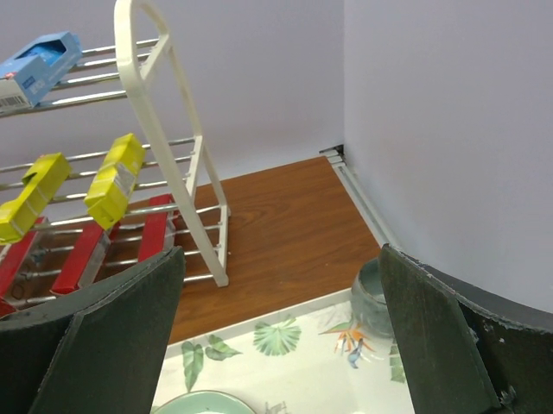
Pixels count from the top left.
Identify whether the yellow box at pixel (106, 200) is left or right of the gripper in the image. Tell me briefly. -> Easy: left.
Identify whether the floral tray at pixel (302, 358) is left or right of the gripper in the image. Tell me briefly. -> Easy: right.
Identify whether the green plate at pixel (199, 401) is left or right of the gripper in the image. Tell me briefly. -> Easy: left.
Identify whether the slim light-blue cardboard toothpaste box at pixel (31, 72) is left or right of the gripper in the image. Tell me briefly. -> Easy: left.
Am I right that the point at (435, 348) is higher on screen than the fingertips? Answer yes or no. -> No.
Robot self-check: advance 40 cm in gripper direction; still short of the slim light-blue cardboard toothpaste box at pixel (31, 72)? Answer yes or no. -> No
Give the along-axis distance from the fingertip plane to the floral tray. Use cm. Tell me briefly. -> Still 6.4 cm.
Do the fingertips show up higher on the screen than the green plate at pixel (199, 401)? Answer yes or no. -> Yes.
